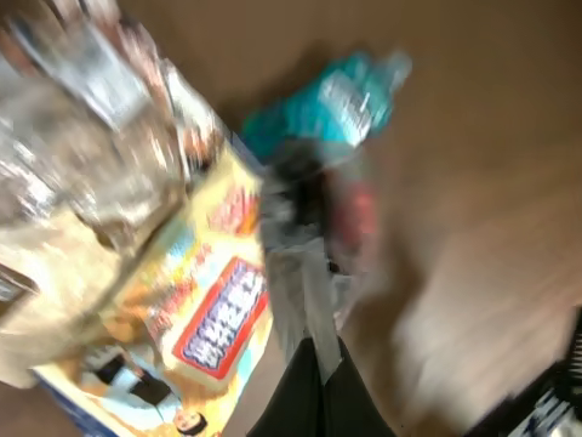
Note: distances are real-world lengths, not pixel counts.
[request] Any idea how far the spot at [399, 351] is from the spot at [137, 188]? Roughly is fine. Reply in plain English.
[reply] Somewhere around 0.31 m.
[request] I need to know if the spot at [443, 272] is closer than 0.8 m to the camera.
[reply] yes
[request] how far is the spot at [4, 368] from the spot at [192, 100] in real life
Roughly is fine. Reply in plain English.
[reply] Roughly 0.22 m.
